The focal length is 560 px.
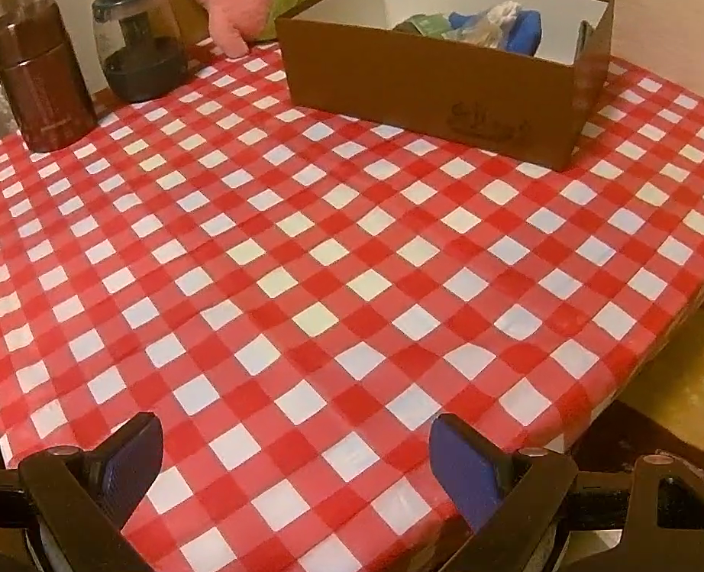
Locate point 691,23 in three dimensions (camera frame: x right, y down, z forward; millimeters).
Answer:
(443, -331, 581)

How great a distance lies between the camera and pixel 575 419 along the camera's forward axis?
36.9 centimetres

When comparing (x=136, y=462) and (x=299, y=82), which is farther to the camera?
(x=299, y=82)

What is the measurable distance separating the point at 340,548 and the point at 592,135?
49.4 cm

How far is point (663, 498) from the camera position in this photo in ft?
0.261

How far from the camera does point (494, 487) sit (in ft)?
0.320

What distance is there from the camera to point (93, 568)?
5.8 centimetres

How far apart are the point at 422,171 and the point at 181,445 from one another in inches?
13.70

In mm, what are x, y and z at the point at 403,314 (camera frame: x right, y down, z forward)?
(40, 22, 439)

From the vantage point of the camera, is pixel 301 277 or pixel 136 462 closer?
pixel 136 462

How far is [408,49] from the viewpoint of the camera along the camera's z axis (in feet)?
1.755

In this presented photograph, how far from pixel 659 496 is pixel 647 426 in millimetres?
581

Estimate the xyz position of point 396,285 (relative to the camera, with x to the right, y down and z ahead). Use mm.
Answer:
(36, -1, 461)

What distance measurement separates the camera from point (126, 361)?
42.9 cm

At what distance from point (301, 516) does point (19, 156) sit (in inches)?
25.58

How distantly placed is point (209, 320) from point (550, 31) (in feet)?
1.842

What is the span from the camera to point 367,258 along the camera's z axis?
485 mm

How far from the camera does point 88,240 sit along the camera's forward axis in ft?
1.784

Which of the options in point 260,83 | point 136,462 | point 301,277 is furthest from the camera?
point 260,83

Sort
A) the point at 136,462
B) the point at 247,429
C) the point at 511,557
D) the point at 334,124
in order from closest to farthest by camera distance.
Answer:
the point at 511,557 → the point at 136,462 → the point at 247,429 → the point at 334,124

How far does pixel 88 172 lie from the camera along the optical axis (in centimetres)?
63.4

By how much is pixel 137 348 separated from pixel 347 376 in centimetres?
17.4

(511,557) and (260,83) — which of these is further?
(260,83)
